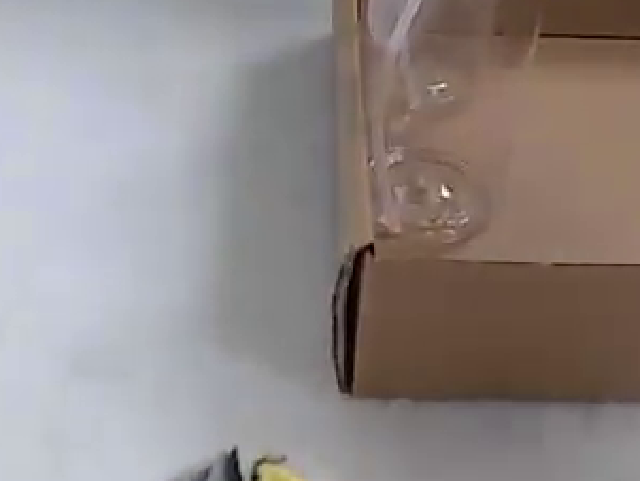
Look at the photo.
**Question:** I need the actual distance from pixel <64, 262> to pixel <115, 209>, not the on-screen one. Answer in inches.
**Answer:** roughly 1.1in

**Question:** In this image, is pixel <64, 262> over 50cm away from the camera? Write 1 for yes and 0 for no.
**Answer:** 0

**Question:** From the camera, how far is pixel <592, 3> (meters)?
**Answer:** Maybe 0.393m.

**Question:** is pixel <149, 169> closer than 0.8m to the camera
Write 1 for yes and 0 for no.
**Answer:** 1

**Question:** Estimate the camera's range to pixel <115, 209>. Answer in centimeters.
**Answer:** Looks like 32.7cm.

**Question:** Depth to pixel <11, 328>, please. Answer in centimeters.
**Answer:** It's 29.3cm away.

